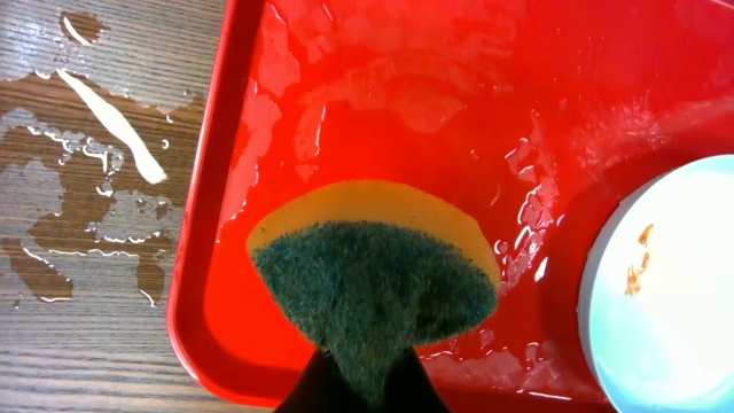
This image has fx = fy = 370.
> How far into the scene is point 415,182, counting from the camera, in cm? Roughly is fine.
21 cm
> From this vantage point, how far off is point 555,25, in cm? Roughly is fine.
22 cm
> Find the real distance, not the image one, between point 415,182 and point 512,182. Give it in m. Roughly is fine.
0.06 m
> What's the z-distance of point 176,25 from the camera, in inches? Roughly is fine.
7 in
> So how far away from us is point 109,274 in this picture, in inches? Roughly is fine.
7 in
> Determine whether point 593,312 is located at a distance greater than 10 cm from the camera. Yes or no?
Yes
